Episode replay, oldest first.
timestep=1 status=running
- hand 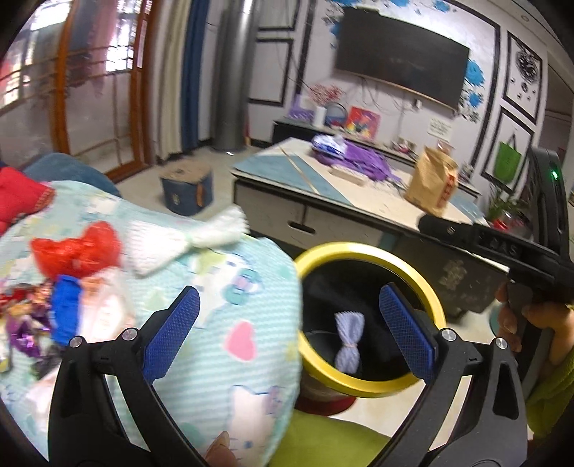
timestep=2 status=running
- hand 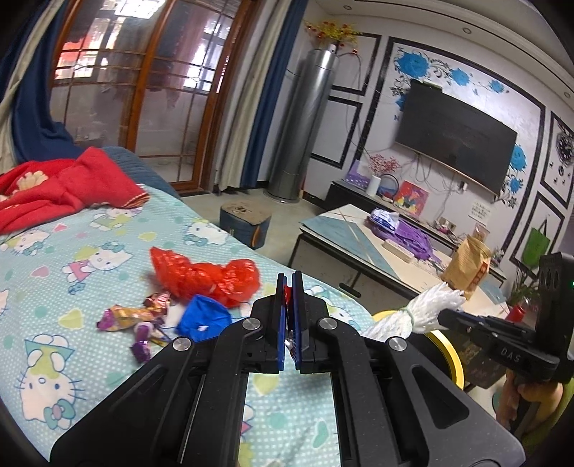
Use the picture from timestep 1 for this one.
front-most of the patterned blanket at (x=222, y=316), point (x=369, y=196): The patterned blanket at (x=222, y=316)
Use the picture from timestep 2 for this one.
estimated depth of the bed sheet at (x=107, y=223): 0.33 metres
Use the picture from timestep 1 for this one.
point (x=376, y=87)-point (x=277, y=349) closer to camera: Point (x=277, y=349)
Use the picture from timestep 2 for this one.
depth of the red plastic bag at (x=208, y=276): 0.24 metres
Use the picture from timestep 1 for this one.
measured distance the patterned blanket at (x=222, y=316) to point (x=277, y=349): 0.06 metres
